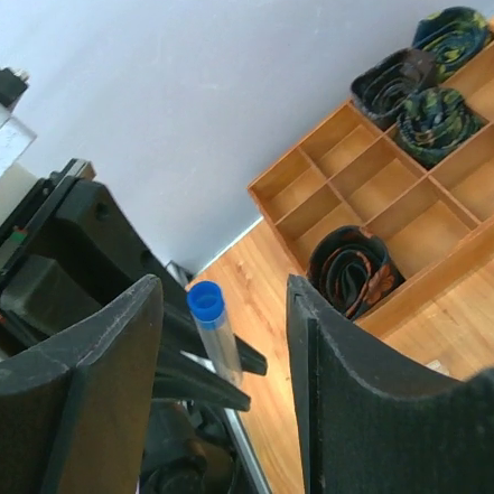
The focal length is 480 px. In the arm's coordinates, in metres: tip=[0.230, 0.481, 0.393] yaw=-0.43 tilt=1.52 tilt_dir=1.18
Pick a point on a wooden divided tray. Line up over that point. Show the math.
Wooden divided tray: pixel (447, 213)
Where the gripper would land: (474, 471)
Offset right in the image ~ 0.040 m (as if seen from straight overhead; perspective puts the point's pixel left of the landing spot)
Offset up in the image ~ 0.246 m
Image right, in the arm's axes = (cos(yaw), sin(yaw)) = (cos(-0.43), sin(-0.43)) = (0.909, -0.417)
Image up, in the arm's axes = (-sin(yaw), cos(yaw)) = (0.417, 0.909)
Move = offset right * image right + offset up * image up = 0.040 * (0.909, -0.417) + 0.246 * (0.417, 0.909) = (0.139, 0.207) m
Target = tip + move = (0.230, 0.481) + (0.139, 0.207) = (0.369, 0.688) m
Length of the move = sqrt(0.139**2 + 0.207**2) = 0.249 m
Lined up already (within 0.02 m)? 0.249 >= 0.02, so no
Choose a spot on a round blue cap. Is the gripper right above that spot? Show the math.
Round blue cap: pixel (206, 303)
Where the gripper would land: (474, 471)
Offset right in the image ~ -0.021 m
Offset up in the image ~ 0.008 m
Image right, in the arm's axes = (cos(yaw), sin(yaw)) = (cos(-0.43), sin(-0.43)) = (0.909, -0.417)
Image up, in the arm's axes = (-sin(yaw), cos(yaw)) = (0.417, 0.909)
Move = offset right * image right + offset up * image up = -0.021 * (0.909, -0.417) + 0.008 * (0.417, 0.909) = (-0.016, 0.016) m
Target = tip + move = (0.230, 0.481) + (-0.016, 0.016) = (0.214, 0.497) m
Length of the move = sqrt((-0.016)**2 + 0.016**2) = 0.023 m
Lined up (within 0.02 m)? 0.023 >= 0.02, so no
